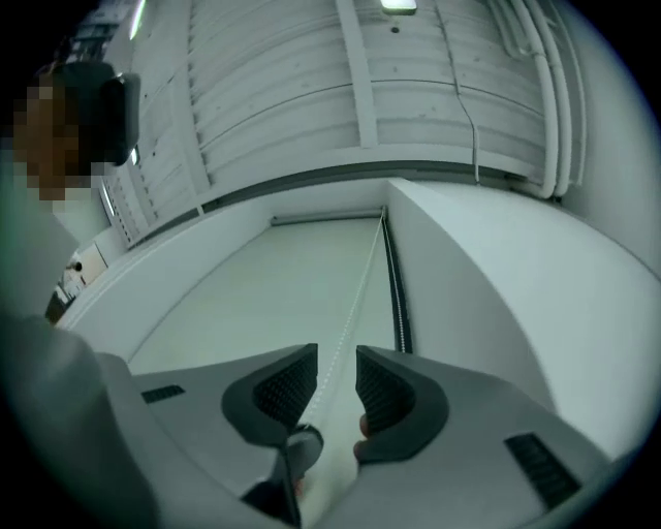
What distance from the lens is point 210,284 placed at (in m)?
0.529

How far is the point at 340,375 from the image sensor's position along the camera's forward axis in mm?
235

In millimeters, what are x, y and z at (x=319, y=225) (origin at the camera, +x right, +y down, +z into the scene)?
(-73, -218, 864)

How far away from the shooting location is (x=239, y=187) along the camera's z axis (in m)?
1.094

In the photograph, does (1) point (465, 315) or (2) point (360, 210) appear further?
(2) point (360, 210)

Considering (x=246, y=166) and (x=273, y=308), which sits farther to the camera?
(x=246, y=166)

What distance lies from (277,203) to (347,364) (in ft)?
3.399

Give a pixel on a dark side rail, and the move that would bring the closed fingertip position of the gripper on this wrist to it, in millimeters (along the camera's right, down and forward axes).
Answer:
(398, 300), offset (167, 35, 254)

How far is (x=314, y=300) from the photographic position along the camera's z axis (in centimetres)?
39.6

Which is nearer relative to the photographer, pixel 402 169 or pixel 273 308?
pixel 273 308

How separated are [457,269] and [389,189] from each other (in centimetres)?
66.0

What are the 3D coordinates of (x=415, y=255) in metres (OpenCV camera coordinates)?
(0.164, -0.017, 0.287)

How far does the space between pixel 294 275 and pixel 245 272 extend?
0.229 metres

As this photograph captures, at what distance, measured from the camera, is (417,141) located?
0.825 metres

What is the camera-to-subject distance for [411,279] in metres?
0.322

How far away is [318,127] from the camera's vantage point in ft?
3.009

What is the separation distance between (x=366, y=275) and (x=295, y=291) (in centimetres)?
20.9

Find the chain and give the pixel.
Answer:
(355, 300)

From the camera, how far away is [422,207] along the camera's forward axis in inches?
9.51
